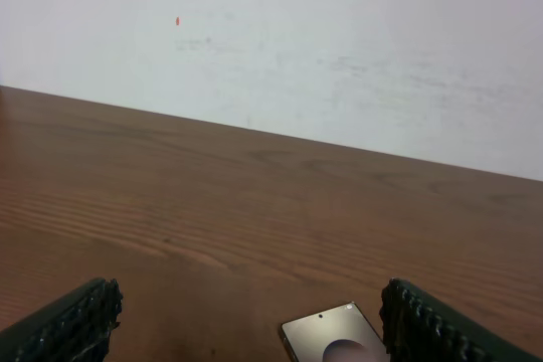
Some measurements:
### Please state the horizontal and vertical adjustment that aligns the gripper's axis with the phone. Answer in inches.
Right 2.5 inches, down 6.1 inches.

### The phone: still ahead of the fingertips after they advance 2 inches in the direction they face?
Yes.

